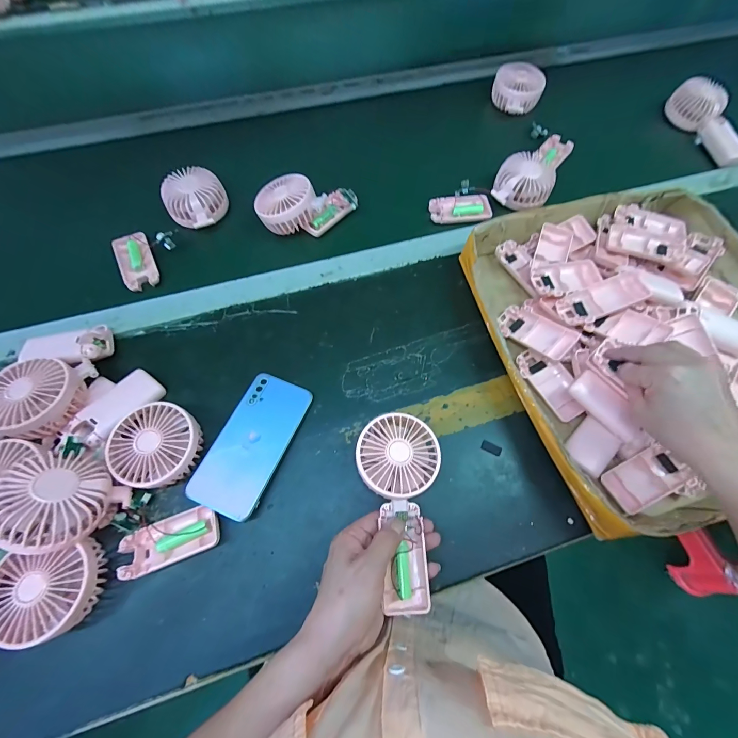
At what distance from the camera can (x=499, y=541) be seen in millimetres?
375

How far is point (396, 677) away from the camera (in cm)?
25.1

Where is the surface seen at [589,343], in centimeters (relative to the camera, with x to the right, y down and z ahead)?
(27.2, -3.1, 43.2)

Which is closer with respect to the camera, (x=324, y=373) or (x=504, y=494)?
(x=504, y=494)

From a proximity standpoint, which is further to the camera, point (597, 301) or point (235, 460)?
point (597, 301)

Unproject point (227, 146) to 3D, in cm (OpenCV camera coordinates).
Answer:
(-28.5, -44.8, 70.8)

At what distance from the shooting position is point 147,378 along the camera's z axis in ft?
1.396

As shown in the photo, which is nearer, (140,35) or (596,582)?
(140,35)

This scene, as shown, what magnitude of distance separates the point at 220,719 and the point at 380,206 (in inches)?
35.02

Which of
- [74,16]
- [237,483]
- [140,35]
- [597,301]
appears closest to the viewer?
[237,483]

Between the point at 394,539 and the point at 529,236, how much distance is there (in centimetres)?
44.1

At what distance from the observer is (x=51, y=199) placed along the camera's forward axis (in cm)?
64.8

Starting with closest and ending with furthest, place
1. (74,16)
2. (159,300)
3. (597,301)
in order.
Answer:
(597,301) → (159,300) → (74,16)

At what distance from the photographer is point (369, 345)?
46.6 cm

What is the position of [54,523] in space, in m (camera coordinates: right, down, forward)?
(-0.277, 0.136, 0.310)

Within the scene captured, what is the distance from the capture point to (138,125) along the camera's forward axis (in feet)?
1.893

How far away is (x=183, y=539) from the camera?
1.189 feet

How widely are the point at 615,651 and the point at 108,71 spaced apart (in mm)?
1854

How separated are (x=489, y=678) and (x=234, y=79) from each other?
1.184 m

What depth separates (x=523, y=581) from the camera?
0.515 metres

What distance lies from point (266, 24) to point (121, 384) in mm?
850

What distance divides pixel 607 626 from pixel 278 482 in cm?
105.8

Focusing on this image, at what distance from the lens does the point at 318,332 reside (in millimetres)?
473
